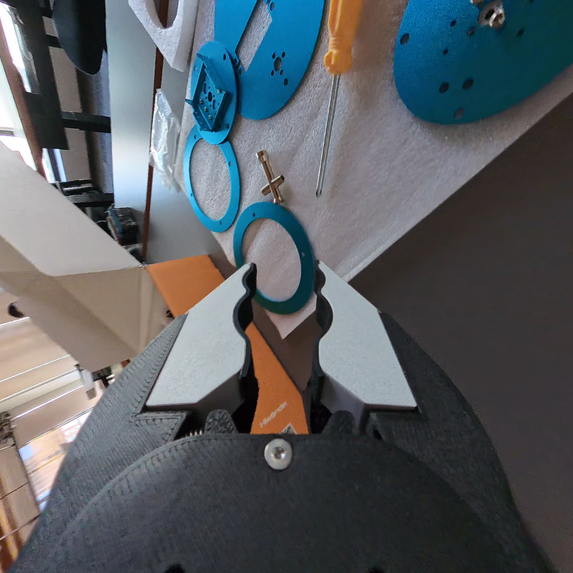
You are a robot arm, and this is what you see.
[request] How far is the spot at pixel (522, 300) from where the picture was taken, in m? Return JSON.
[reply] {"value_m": 0.129}
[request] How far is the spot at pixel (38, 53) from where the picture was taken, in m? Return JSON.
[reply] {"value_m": 0.828}
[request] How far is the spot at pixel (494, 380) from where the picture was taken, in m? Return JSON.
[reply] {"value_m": 0.149}
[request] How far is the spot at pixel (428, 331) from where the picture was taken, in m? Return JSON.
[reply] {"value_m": 0.168}
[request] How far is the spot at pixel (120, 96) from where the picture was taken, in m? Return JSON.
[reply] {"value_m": 0.397}
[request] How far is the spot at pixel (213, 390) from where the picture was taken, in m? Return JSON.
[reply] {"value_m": 0.066}
